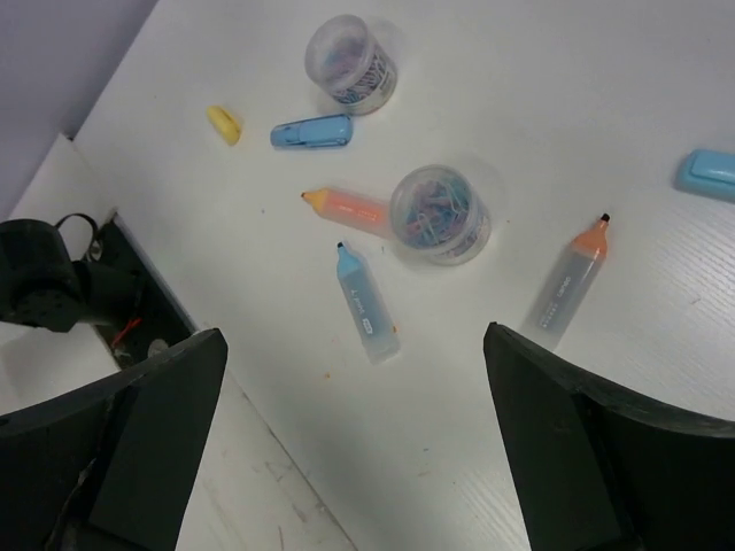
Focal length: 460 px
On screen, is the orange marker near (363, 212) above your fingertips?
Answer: yes
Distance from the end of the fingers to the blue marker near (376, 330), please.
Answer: 20.1 cm
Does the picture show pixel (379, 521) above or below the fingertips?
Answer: below
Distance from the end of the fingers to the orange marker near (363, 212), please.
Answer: 23.3 cm
